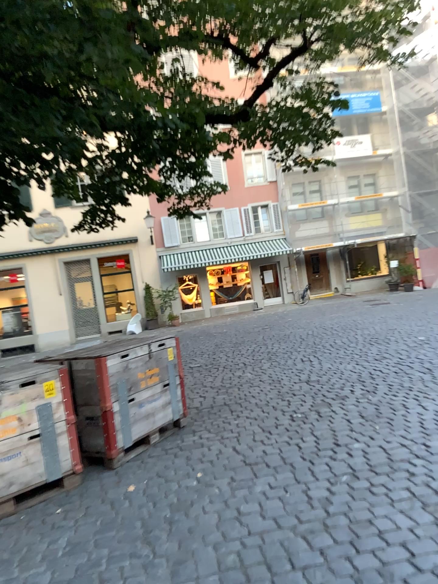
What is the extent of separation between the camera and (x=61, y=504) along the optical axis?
3443 mm

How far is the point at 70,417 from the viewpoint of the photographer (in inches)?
150

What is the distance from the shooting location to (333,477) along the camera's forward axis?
3328 millimetres

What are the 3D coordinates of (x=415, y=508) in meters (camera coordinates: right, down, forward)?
(1.14, 1.28, 2.77)

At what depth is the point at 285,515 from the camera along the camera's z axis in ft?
9.37

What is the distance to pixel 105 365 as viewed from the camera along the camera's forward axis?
4141 millimetres

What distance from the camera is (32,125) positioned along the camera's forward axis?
160 inches

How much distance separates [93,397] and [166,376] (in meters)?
0.97

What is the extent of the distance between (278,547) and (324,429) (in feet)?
6.20

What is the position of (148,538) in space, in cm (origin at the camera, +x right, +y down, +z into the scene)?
(-41, 147, 280)

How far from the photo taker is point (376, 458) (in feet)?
11.6

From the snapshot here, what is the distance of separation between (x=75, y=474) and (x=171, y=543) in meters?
1.40

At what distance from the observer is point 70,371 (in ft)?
13.7

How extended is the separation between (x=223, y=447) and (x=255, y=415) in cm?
83

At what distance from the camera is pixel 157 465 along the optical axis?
3947 millimetres

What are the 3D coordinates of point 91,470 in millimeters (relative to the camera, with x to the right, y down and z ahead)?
(-1063, 1547, 4039)
